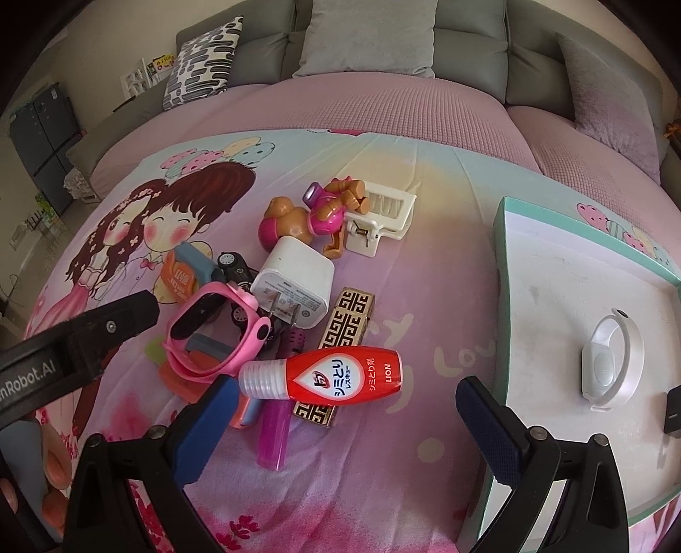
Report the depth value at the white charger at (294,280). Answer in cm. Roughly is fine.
13 cm
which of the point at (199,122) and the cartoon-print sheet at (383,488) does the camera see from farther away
The point at (199,122)
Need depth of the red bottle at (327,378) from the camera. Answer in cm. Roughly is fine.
11 cm
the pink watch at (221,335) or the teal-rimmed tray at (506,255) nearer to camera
The teal-rimmed tray
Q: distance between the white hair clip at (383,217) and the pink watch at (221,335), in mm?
134 mm
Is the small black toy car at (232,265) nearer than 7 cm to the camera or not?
No
